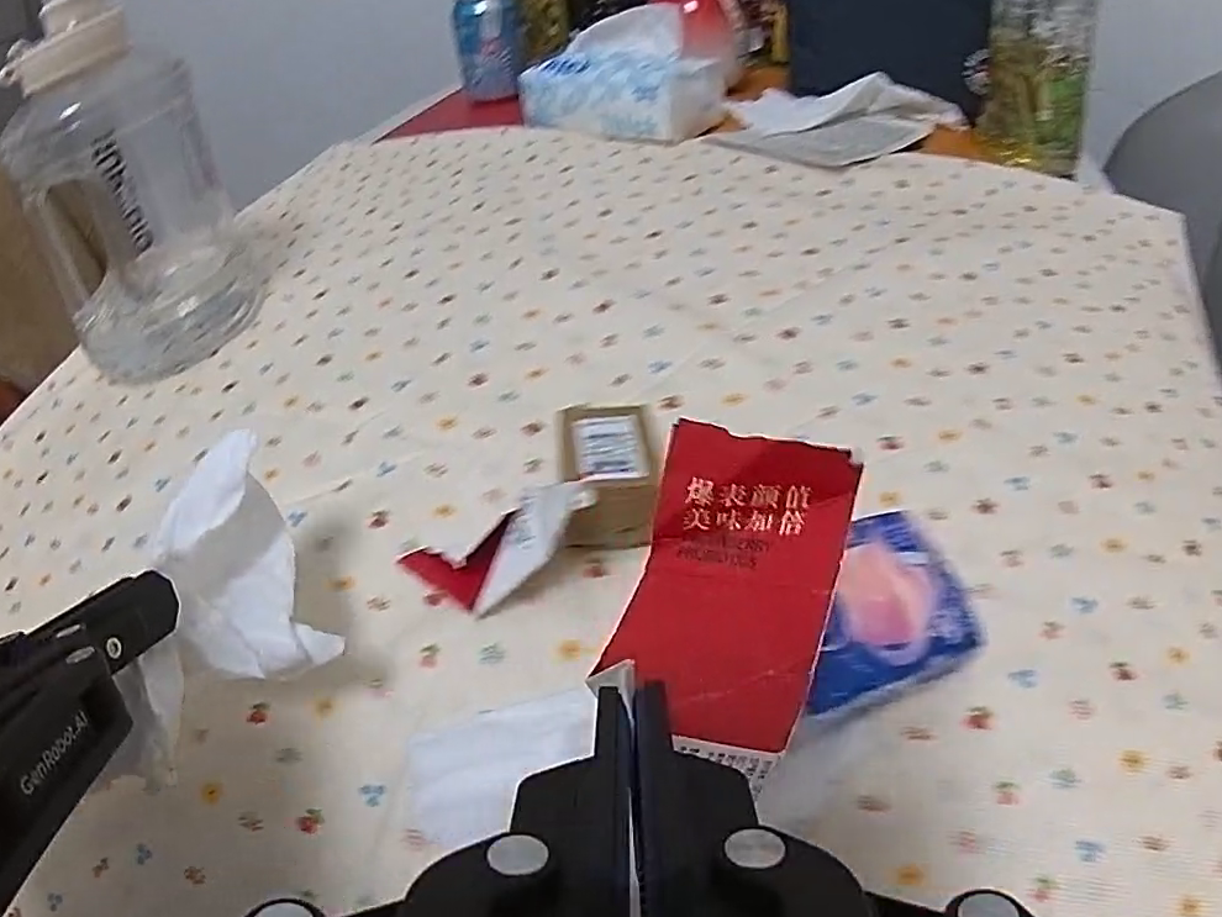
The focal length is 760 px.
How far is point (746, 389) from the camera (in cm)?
31.1
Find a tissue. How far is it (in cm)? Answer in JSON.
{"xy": [622, 82], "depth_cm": 49.5}
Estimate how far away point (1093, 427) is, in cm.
28.0
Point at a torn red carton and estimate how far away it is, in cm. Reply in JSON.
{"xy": [726, 617], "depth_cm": 16.6}
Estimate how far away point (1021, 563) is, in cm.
23.7
